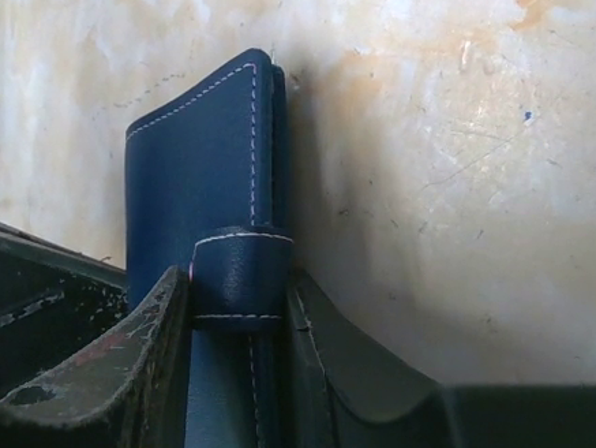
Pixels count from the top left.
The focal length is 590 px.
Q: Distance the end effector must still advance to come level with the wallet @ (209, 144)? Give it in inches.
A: 0.9 in
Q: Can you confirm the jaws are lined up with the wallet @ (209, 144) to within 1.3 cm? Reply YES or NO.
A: NO
